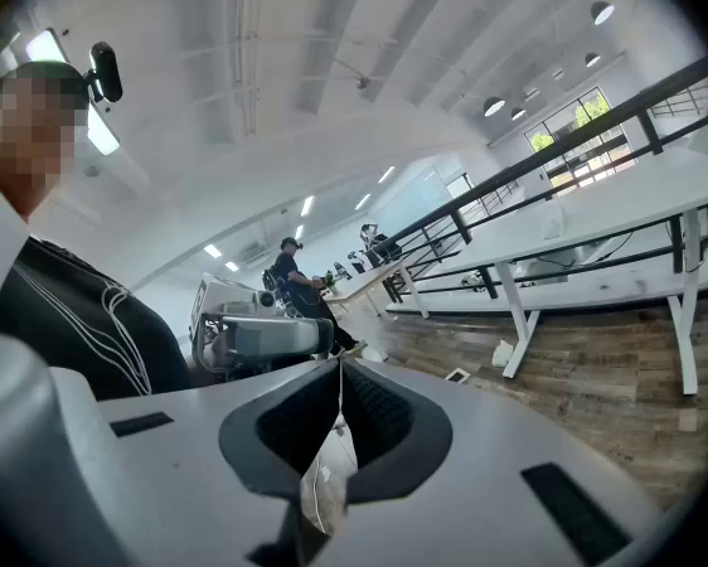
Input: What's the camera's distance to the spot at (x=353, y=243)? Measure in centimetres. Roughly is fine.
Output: 821 centimetres
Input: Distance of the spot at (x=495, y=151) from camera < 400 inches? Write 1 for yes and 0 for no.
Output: 1
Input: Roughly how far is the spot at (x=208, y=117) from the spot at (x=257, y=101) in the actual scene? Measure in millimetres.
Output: 769 millimetres
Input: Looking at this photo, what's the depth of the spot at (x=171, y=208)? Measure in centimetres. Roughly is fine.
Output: 206 centimetres
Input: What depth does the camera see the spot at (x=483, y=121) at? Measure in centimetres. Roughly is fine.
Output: 525 centimetres
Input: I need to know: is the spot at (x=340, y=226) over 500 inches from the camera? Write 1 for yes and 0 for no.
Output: 0
